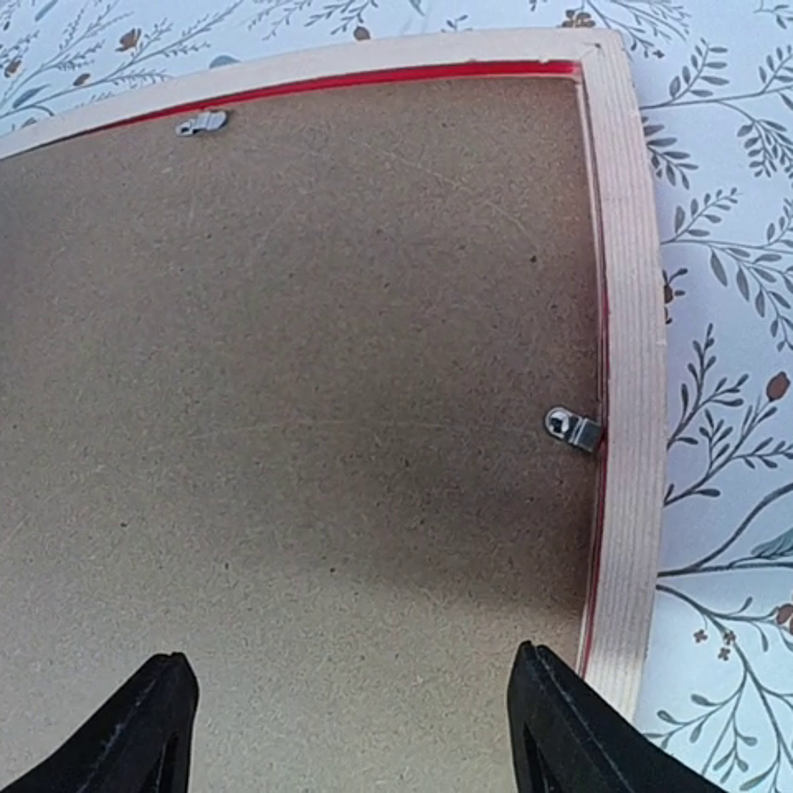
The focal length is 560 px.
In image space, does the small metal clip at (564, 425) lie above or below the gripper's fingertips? In the photo, the small metal clip at (564, 425) is above the gripper's fingertips.
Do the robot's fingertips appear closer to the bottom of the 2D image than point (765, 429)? Yes.
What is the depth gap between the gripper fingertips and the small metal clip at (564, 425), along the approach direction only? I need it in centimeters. Approximately 6.3 centimeters.
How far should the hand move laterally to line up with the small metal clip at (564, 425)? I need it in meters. Approximately 0.058 meters to the right.
